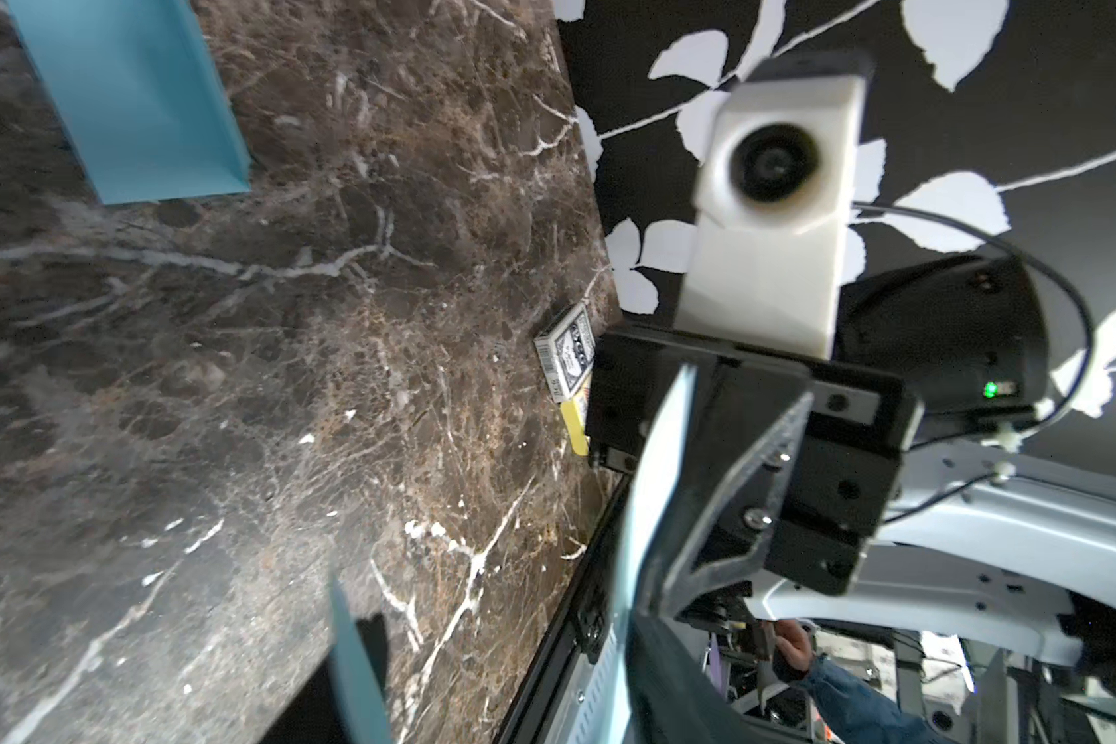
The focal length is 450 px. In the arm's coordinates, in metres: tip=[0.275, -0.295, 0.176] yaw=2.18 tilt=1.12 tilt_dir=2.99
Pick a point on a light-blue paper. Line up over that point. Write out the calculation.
Light-blue paper: at (118, 52)
Spot straight below the gripper: (193, 570)
Error right in the image ≈ -0.057 m
Error up in the image ≈ 0.192 m
Image right, in the arm's axes = (cos(yaw), sin(yaw)) = (cos(2.18), sin(2.18)) = (-0.572, 0.820)
Image up, in the arm's axes = (-sin(yaw), cos(yaw)) = (-0.820, -0.572)
Move = error right × image right + error up × image up = -0.057 × (-0.572, 0.820) + 0.192 × (-0.820, -0.572) = (-0.125, -0.157) m
Target = tip + move = (0.275, -0.295) + (-0.125, -0.157) = (0.150, -0.452) m
Length of the move = √((-0.125)² + (-0.157)²) = 0.201 m
Already lined up (within 0.02 m)? 0.201 ≥ 0.02, so no
